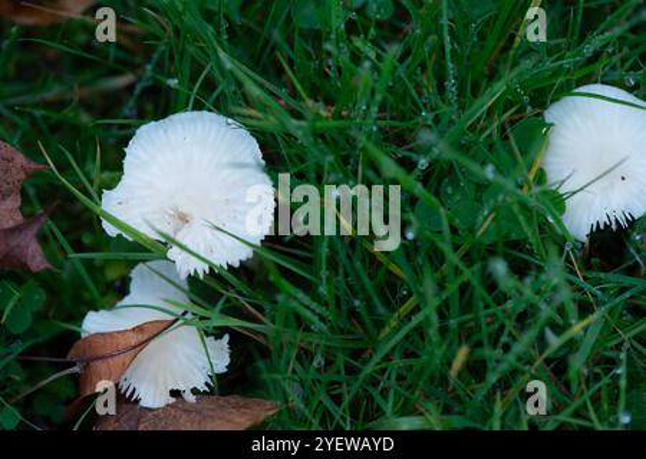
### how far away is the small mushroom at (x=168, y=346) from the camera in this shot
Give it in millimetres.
307 millimetres, roughly.

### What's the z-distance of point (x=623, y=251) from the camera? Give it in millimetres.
The camera is 325 millimetres from point (x=623, y=251).

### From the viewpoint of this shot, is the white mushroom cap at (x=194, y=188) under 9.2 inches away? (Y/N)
N

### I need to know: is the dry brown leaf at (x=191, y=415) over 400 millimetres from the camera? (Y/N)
N

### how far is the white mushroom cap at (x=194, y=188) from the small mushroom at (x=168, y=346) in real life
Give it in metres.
approx 0.039 metres

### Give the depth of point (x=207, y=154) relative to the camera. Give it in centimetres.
Depth: 30.4 centimetres.

